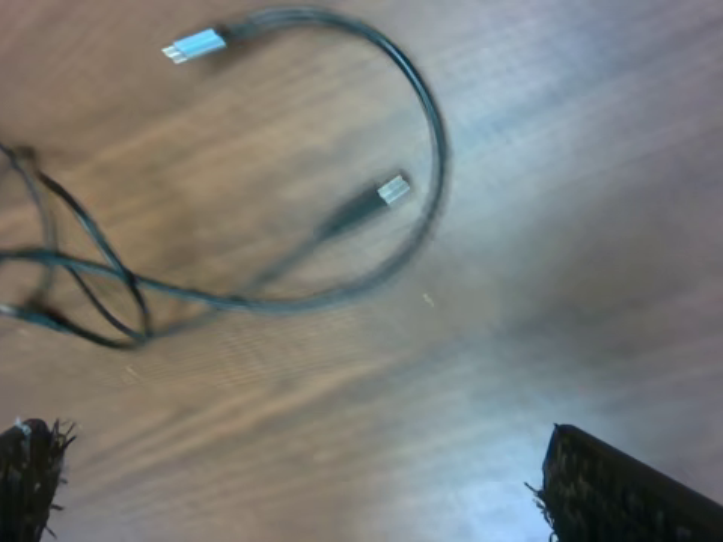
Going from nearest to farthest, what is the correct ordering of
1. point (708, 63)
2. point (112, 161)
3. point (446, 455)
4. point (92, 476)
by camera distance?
point (708, 63) < point (446, 455) < point (112, 161) < point (92, 476)

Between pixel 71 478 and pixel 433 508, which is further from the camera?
pixel 71 478

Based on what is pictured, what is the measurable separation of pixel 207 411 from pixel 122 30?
22.5 cm

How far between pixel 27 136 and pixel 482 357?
0.31m

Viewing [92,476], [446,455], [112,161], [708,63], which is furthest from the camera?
[92,476]

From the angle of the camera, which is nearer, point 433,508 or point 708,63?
point 708,63

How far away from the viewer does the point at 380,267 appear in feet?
0.78

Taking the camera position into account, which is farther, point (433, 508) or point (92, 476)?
point (92, 476)

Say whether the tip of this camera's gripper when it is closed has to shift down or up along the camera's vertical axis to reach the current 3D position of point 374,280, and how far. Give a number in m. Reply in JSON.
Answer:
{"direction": "up", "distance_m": 0.030}

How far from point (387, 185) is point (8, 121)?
0.26m

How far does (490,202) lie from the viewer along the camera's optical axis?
0.22 metres

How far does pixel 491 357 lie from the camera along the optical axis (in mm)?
230

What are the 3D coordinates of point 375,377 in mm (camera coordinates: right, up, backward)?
(7, -53, -248)

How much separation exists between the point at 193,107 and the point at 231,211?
0.196 ft

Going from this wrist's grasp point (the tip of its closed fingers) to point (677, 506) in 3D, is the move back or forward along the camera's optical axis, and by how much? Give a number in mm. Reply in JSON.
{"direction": "back", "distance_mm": 26}

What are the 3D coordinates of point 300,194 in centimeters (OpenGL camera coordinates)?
(-3.1, 3.8, -24.4)

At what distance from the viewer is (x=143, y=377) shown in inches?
11.63

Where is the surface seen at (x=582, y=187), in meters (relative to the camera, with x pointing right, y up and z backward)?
(0.089, 0.034, -0.208)

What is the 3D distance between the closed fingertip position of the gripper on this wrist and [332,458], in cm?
18.2

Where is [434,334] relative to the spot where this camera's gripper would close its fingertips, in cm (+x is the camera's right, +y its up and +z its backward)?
(4.4, 0.4, -14.1)

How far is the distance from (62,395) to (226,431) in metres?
0.14

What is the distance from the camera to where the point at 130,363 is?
297 mm

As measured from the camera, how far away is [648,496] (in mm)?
73

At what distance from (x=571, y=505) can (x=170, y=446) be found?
0.883 ft

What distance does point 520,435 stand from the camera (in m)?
0.23

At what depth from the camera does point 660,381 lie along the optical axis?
0.21 m

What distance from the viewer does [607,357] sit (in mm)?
215
